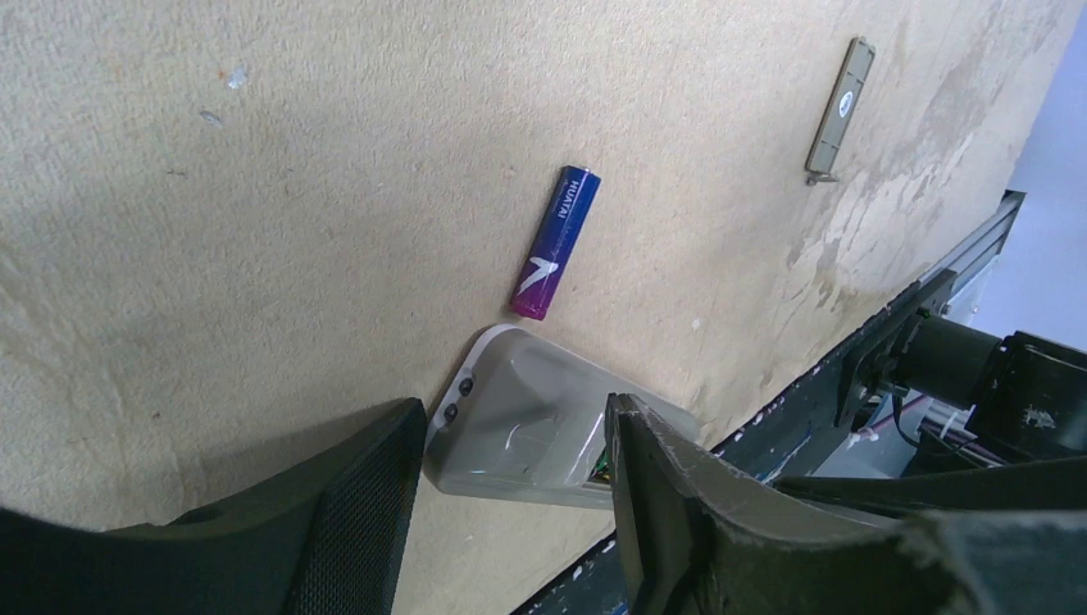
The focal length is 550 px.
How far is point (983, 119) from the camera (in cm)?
40.7
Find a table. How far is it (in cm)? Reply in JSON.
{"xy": [194, 192], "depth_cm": 9.7}
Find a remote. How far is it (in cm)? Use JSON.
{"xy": [532, 437], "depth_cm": 16.2}
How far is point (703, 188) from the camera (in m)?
0.199
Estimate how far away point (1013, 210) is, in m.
0.597
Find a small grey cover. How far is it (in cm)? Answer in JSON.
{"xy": [840, 105], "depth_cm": 24.1}
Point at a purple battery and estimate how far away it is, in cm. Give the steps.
Location: (554, 242)
Edges: (524, 316), (583, 169)
Size in the image = √((583 - 524)² + (316 - 169)²) = 158 px
Physical size ≈ 4.3 cm
Depth = focal length · physical size / size in the image = 550 · 4.3 / 158 = 15.0 cm
